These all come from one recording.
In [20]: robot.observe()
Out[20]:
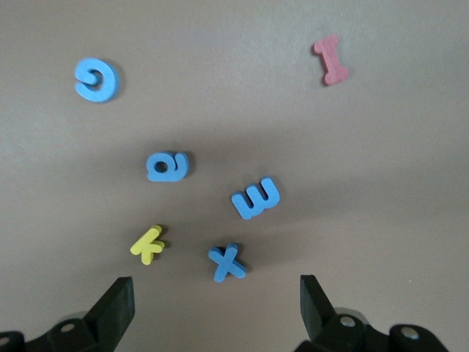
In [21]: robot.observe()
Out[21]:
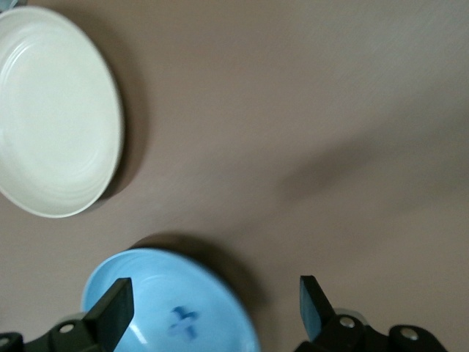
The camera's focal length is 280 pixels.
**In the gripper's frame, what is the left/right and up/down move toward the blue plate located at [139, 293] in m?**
In the plane normal to the approach direction, the tool must move to align with the blue plate located at [139, 293] by 0.092 m to the left and 0.083 m down.

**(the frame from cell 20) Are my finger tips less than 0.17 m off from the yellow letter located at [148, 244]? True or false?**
True

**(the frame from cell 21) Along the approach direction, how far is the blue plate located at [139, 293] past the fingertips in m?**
Looking down the gripper's axis, the fingertips are behind the blue plate located at [139, 293] by 0.134 m.

